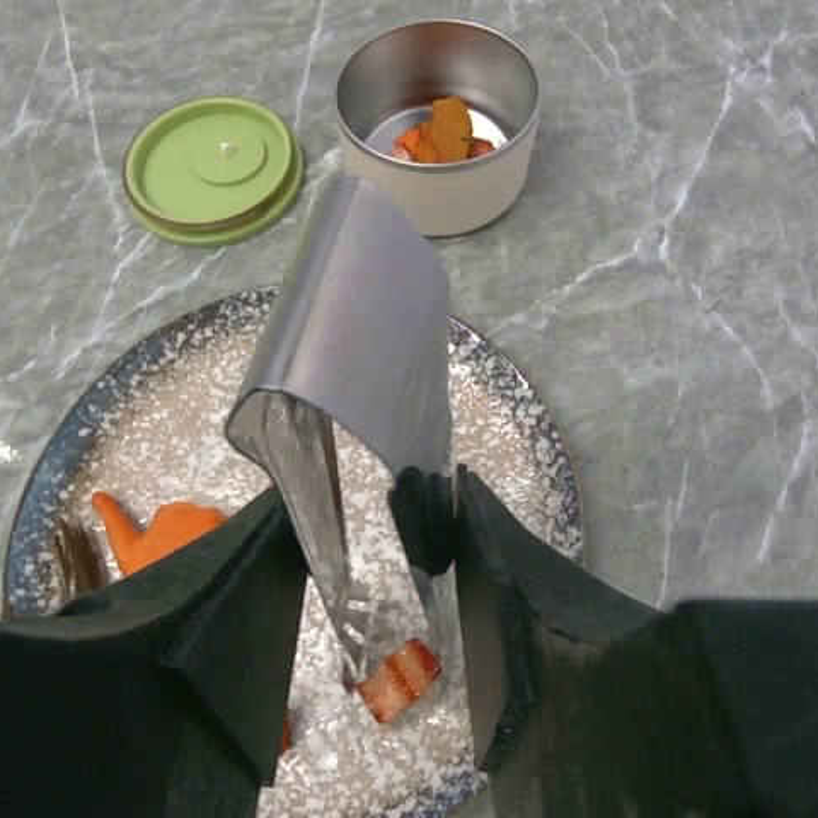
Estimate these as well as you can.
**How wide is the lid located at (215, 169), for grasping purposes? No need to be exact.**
Around 111 millimetres, I'd say.

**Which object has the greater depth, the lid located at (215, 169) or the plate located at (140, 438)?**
The more distant is the lid.

